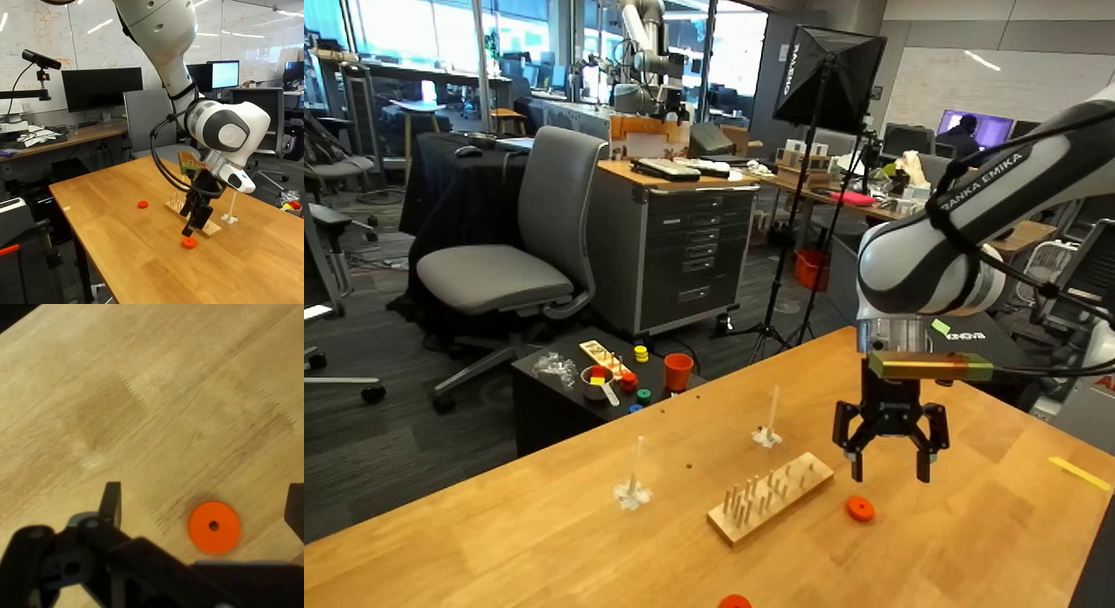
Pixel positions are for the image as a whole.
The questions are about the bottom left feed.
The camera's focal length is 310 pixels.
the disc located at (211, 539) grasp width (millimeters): 38
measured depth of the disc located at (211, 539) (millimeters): 222
